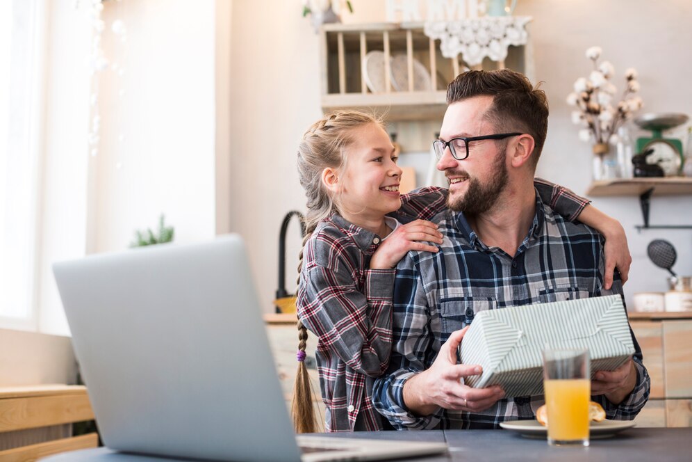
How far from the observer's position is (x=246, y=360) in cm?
65

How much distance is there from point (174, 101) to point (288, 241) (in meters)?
0.78

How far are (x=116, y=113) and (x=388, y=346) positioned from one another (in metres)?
2.09

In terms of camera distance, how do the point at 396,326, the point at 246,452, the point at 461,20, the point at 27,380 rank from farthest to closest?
the point at 461,20 → the point at 27,380 → the point at 396,326 → the point at 246,452

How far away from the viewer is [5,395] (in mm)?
1882

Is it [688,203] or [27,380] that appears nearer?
[27,380]

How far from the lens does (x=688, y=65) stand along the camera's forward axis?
334 centimetres

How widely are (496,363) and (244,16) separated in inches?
113

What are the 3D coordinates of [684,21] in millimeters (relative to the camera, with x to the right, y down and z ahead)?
(1561, -962, 3375)

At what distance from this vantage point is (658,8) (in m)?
3.38

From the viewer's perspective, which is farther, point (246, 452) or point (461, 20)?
point (461, 20)

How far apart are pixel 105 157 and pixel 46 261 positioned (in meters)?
0.53

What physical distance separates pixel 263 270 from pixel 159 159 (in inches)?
26.1

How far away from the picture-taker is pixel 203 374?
693 mm

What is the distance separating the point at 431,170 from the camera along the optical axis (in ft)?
9.49

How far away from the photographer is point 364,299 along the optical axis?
4.82 feet

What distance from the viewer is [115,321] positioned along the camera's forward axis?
2.44ft

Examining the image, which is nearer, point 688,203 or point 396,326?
point 396,326

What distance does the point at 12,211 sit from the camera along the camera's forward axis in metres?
2.69

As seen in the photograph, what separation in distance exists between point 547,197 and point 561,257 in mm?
188

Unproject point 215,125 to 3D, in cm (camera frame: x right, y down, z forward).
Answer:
(-55, -45, 310)

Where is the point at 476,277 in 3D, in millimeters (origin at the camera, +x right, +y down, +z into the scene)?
(270, 97, 1518)

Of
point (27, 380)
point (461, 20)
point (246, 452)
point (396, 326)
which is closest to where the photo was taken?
point (246, 452)
